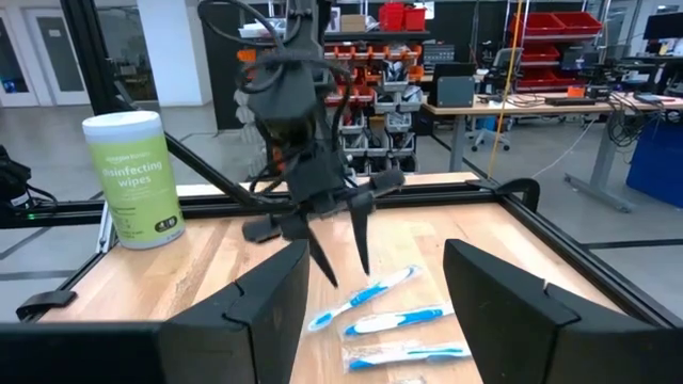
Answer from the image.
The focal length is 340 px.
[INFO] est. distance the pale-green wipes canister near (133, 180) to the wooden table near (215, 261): 17.5 cm
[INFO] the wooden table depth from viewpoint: 52.9 cm
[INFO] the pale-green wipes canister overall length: 22.1 cm
